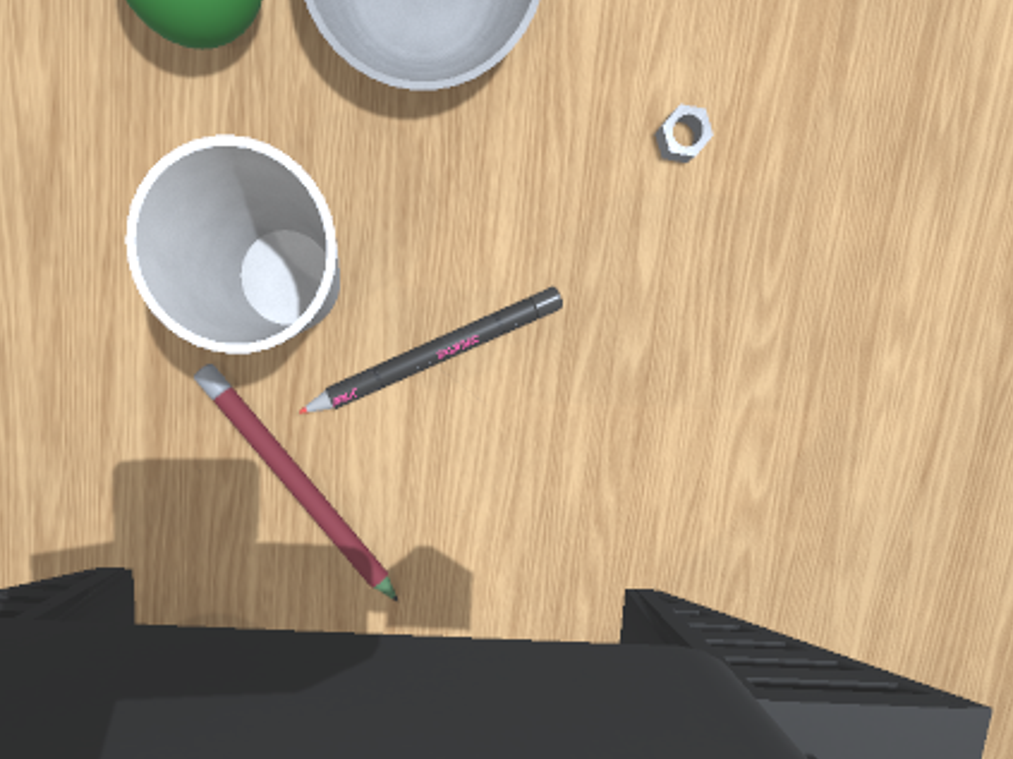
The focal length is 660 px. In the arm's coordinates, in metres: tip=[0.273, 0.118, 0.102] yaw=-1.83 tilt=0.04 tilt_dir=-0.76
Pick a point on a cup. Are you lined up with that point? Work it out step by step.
Cup: at (233, 245)
Where the gripper would land: (405, 468)
Error right in the picture ≈ -0.075 m
Error up in the picture ≈ 0.096 m
Picture right, in the arm's axes = (cos(yaw), sin(yaw)) = (cos(-1.83), sin(-1.83)) = (-0.256, -0.967)
Picture up, in the arm's axes = (-sin(yaw), cos(yaw)) = (0.967, -0.256)
Move = error right * picture right + error up * picture up = -0.075 * (-0.256, -0.967) + 0.096 * (0.967, -0.256) = (0.112, 0.048) m
Goal = tip + move = (0.273, 0.118) + (0.112, 0.048) = (0.385, 0.166) m
Length of the move = sqrt(0.112^2 + 0.048^2) = 0.122 m
Lined up (within 0.02 m)? 0.122 >= 0.02, so no
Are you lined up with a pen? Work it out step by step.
Pen: at (293, 477)
Where the gripper would land: (405, 468)
Error right in the picture ≈ -0.052 m
Error up in the picture ≈ -0.004 m
Picture right, in the arm's axes = (cos(yaw), sin(yaw)) = (cos(-1.83), sin(-1.83)) = (-0.256, -0.967)
Picture up, in the arm's axes = (-sin(yaw), cos(yaw)) = (0.967, -0.256)
Move = error right * picture right + error up * picture up = -0.052 * (-0.256, -0.967) + (-0.004) * (0.967, -0.256) = (0.009, 0.051) m
Goal = tip + move = (0.273, 0.118) + (0.009, 0.051) = (0.282, 0.169) m
Length of the move = sqrt(0.009^2 + 0.051^2) = 0.052 m
Lined up (within 0.02 m)? 0.052 >= 0.02, so no
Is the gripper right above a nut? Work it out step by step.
Nut: at (698, 128)
Where the gripper would land: (405, 468)
Error right in the picture ≈ 0.121 m
Error up in the picture ≈ 0.155 m
Picture right, in the arm's axes = (cos(yaw), sin(yaw)) = (cos(-1.83), sin(-1.83)) = (-0.256, -0.967)
Picture up, in the arm's axes = (-sin(yaw), cos(yaw)) = (0.967, -0.256)
Move = error right * picture right + error up * picture up = 0.121 * (-0.256, -0.967) + 0.155 * (0.967, -0.256) = (0.119, -0.157) m
Goal = tip + move = (0.273, 0.118) + (0.119, -0.157) = (0.392, -0.039) m
Length of the move = sqrt(0.119^2 + (-0.157)^2) = 0.197 m
Lined up (within 0.02 m)? 0.197 >= 0.02, so no
